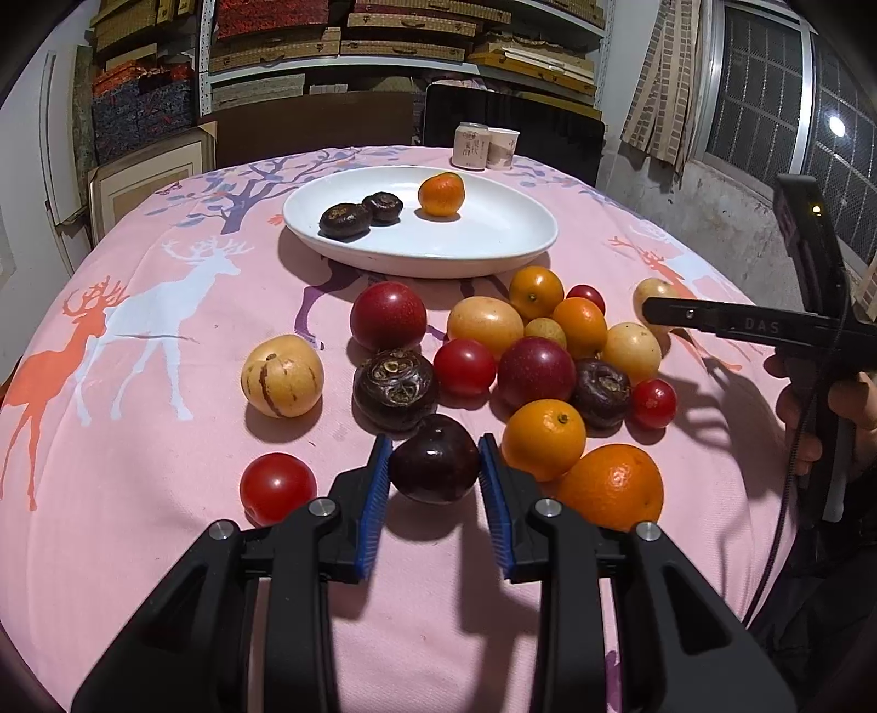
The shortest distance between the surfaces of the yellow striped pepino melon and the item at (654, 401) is 15.9 centimeters.
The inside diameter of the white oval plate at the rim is 24.8 centimeters.
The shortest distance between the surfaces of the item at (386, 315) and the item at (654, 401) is 12.0 centimeters.
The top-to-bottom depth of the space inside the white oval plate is 3.0 centimeters.
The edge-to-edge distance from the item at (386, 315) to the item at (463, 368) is 1.4 centimeters.
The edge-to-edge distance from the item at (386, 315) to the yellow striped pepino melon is 2.8 centimeters.
